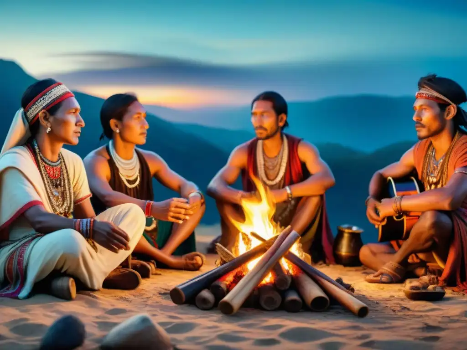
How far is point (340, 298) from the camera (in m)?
4.246
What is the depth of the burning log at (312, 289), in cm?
427.7
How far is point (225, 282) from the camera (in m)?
4.441
